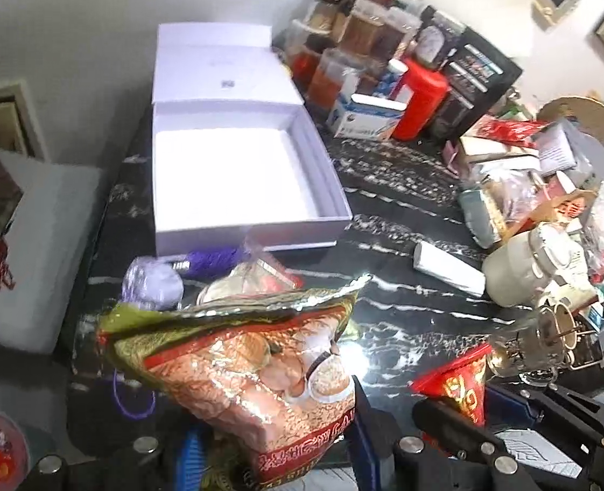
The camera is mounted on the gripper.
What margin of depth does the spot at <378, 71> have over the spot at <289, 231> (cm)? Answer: 16
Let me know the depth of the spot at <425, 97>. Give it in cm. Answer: 53
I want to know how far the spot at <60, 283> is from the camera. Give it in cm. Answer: 56
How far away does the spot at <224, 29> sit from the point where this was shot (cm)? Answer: 54
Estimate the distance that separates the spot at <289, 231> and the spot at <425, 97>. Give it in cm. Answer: 39
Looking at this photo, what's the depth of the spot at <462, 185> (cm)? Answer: 62
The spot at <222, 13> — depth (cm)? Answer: 57
